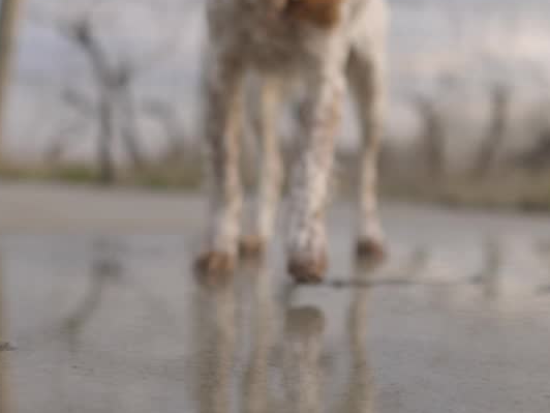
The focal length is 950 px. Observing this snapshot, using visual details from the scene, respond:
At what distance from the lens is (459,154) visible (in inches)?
370

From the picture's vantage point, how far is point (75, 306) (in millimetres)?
2108

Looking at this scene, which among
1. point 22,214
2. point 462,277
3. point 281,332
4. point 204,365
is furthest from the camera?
point 22,214

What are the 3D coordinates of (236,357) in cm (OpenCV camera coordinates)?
(-6, 25, 160)

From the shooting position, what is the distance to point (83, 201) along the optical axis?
5.70m

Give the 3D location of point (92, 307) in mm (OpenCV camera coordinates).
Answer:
(-403, 223, 2103)

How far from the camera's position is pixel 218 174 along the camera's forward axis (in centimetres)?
304

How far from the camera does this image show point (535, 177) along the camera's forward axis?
7572 millimetres

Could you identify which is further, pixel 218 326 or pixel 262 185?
pixel 262 185

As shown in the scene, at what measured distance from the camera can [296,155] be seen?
2912 mm

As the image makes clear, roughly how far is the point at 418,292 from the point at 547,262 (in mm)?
1014

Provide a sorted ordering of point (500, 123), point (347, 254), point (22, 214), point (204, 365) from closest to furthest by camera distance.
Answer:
1. point (204, 365)
2. point (347, 254)
3. point (22, 214)
4. point (500, 123)

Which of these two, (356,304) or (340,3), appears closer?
(356,304)

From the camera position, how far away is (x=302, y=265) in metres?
2.56

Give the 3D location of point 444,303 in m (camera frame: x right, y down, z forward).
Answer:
(0.41, 0.24, 2.30)

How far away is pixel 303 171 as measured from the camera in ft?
9.26

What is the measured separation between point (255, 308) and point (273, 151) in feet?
4.87

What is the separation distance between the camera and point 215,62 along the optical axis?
2.98m

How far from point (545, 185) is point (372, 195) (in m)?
3.42

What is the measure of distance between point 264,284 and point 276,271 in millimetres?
339

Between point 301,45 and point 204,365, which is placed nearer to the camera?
point 204,365

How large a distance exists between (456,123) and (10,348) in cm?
822

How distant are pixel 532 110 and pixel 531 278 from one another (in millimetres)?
6204
